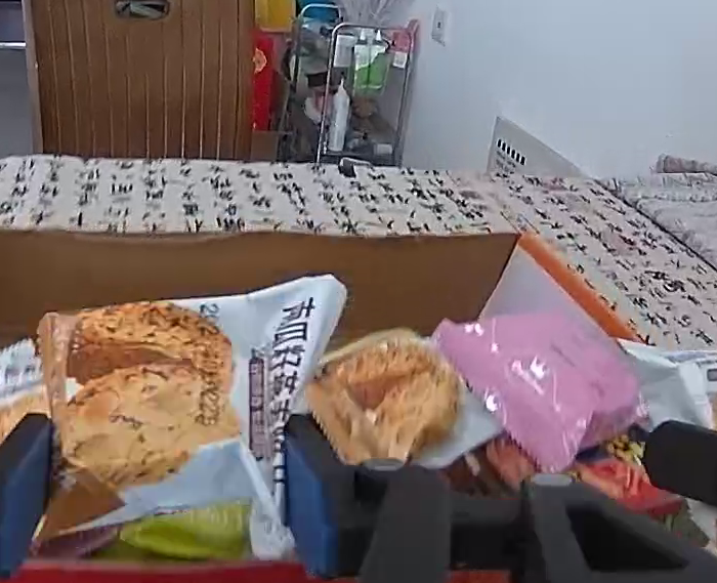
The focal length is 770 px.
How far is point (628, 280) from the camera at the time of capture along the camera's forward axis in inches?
24.27

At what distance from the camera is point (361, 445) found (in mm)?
289

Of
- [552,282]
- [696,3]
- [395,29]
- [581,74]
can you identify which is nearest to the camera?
[552,282]

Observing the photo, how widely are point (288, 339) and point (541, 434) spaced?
0.460 feet

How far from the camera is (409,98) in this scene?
7.248ft

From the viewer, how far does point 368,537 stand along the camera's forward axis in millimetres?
101

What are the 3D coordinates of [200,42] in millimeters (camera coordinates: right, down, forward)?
(-249, -407, 1186)

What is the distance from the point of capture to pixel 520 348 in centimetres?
29.6

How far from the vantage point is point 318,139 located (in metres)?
2.250

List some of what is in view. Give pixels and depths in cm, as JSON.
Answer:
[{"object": "orange-rimmed cardboard box", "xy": [247, 253], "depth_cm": 41.7}, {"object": "pink packet", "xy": [534, 384], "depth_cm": 28.4}, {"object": "cracker packet", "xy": [150, 394], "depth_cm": 15.1}, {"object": "patterned tablecloth", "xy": [175, 179], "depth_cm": 65.1}]

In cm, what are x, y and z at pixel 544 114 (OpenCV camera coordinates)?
(40.3, -36.0, 155.7)

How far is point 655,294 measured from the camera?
1.975ft

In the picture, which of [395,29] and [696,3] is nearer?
[696,3]

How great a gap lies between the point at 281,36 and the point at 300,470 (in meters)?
2.674

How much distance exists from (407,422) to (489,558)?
0.182 meters

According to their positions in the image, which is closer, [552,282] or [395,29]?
[552,282]

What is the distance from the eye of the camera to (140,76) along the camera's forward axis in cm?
114.8

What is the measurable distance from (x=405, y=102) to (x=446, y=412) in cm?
204.2
